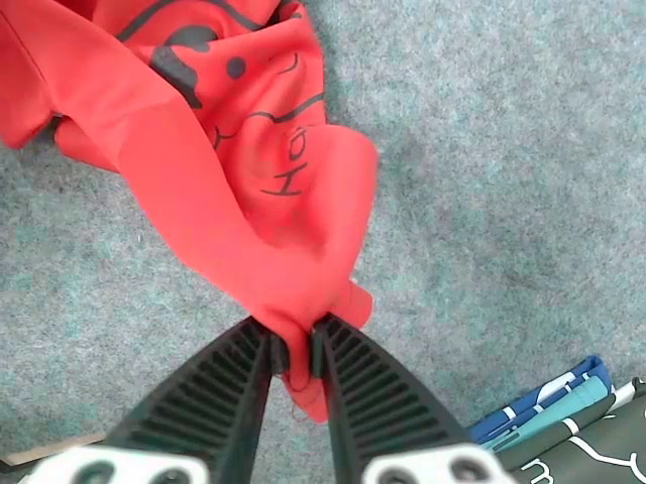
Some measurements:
<question>How far is pixel (458,19) from me, looking through this camera?
(A) 499 mm
(B) 249 mm</question>
<answer>(B) 249 mm</answer>
<question>Pixel (582,388) is further than pixel (70,205) by how much?
(A) 21 mm
(B) 97 mm
(C) 46 mm</question>
<answer>(C) 46 mm</answer>
<question>Is pixel (456,469) more distant from the camera than 34 mm?
(A) Yes
(B) No</question>
<answer>(A) Yes</answer>
<question>Measure the straight-line distance from pixel (456,469) to pixel (8,376).
(A) 166 mm
(B) 273 mm</question>
<answer>(B) 273 mm</answer>
<question>Estimate the camera's range to pixel (8,376).
(A) 131 mm
(B) 254 mm</question>
<answer>(B) 254 mm</answer>
<question>How far apart, point to point, are pixel (537,79) and pixel (582,388)?
(A) 303 mm
(B) 191 mm</question>
<answer>(B) 191 mm</answer>
<question>What's the range from the camera to pixel (537,79)?
(A) 262 mm
(B) 538 mm</question>
<answer>(A) 262 mm</answer>
<question>What's the camera's distance to pixel (175,323)?
(A) 261 mm
(B) 139 mm</question>
<answer>(A) 261 mm</answer>
